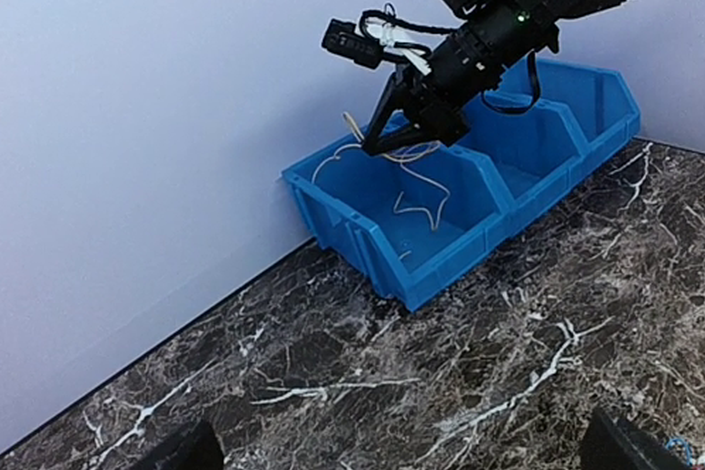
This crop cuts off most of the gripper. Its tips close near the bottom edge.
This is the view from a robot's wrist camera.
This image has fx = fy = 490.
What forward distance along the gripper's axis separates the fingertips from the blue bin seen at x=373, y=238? 33.7 cm
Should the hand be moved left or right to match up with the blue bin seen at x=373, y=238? left
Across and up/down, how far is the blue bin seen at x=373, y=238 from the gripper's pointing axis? left: 2.2 cm, down: 13.8 cm
